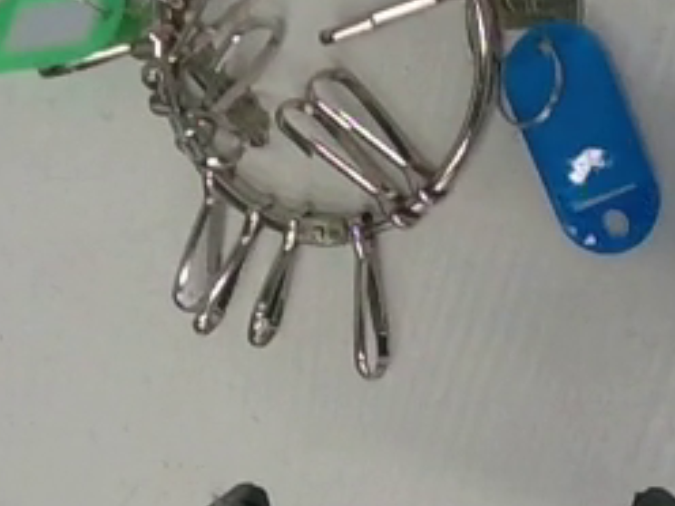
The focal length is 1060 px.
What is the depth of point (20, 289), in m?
0.291
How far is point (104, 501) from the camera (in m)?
0.303
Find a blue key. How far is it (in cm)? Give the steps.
Pixel: (562, 93)
Opposite edges: (536, 29), (626, 248)
Apparent span = sqrt((626 - 536)^2 + (248 - 29)^2) = 237 px
Actual span: about 4.7 cm
Distance from the camera = focal length * actual span / apparent span = 1060 * 4.7 / 237 = 21.0 cm
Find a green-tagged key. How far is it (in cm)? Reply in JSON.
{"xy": [42, 25], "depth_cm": 25.4}
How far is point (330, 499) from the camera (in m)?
0.272
